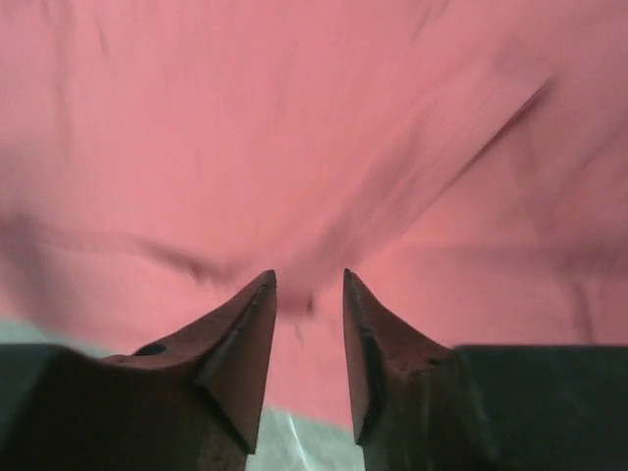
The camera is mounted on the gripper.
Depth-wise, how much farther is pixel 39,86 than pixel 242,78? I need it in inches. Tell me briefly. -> 3.6 inches behind.
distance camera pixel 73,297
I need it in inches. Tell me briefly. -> Estimated at 15.1 inches.
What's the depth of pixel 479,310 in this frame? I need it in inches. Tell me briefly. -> Maybe 8.2 inches.
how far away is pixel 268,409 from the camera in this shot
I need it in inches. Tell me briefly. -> Depth: 11.7 inches.
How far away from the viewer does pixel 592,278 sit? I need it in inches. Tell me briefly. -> Depth: 7.2 inches.
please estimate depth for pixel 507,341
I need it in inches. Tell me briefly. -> 8.2 inches, roughly.
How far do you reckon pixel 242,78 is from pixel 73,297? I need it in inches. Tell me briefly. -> roughly 11.5 inches
